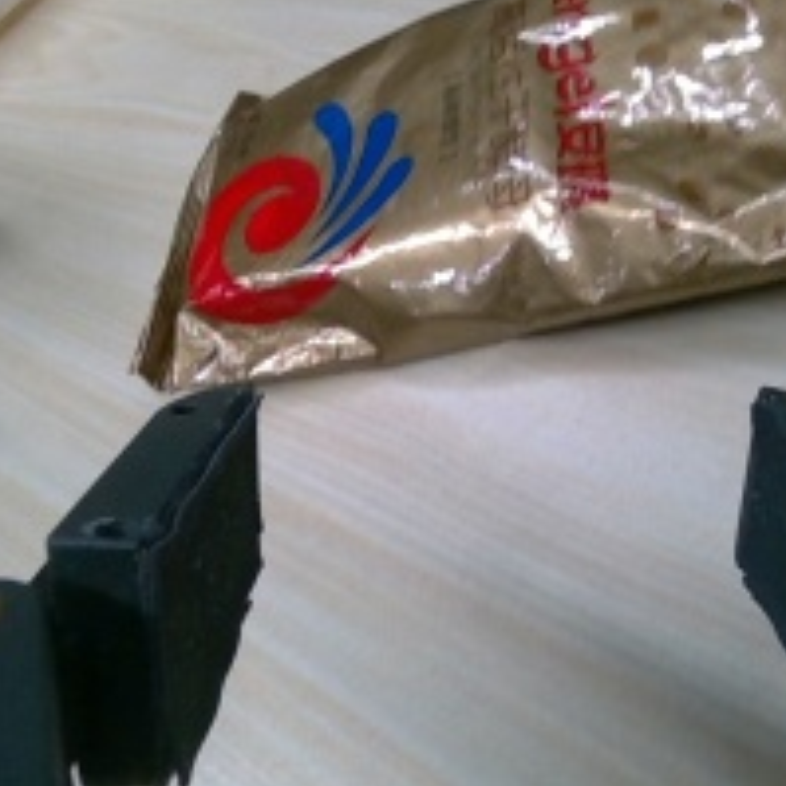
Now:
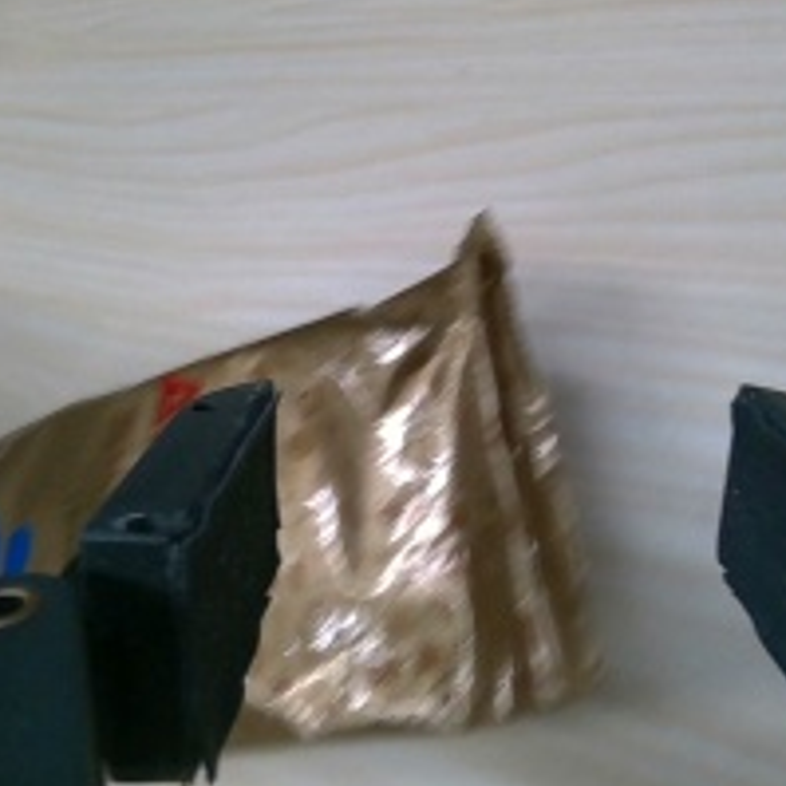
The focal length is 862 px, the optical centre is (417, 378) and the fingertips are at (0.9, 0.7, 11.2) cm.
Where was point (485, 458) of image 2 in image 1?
out of view
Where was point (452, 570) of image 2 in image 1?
out of view
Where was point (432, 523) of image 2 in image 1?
out of view
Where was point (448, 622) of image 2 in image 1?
out of view
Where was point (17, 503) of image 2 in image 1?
[377, 95]
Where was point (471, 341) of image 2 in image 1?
out of view
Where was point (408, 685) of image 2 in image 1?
out of view
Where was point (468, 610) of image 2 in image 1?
out of view
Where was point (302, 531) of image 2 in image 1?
[738, 85]
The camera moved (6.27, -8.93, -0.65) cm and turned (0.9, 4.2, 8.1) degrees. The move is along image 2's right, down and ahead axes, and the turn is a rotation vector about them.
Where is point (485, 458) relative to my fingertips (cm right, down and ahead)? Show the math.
In image 1: out of view, so can't triangulate
Estimated depth ≈ 15.4 cm
Right of the camera = (x - centre x) * depth / focal length = (485 - 417) * 15.4 / 862 = 1.2 cm
Down from the camera = (y - centre y) * depth / focal length = (458 - 378) * 15.4 / 862 = 1.4 cm
Offset = (right, down, depth) - fingertips = (1.2, 1.4, 15.4) - (0.9, 0.7, 11.2) = (0.3, 0.7, 4.2) cm
Would the fingertips close on that exact spot? no
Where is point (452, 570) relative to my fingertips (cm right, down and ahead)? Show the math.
In image 1: out of view, so can't triangulate
Estimated depth ≈ 15.1 cm
Right of the camera = (x - centre x) * depth / focal length = (452 - 417) * 15.1 / 862 = 0.6 cm
Down from the camera = (y - centre y) * depth / focal length = (570 - 378) * 15.1 / 862 = 3.4 cm
Offset = (right, down, depth) - fingertips = (0.6, 3.4, 15.1) - (0.9, 0.7, 11.2) = (-0.3, 2.7, 3.9) cm
Would the fingertips close on that exact spot? no
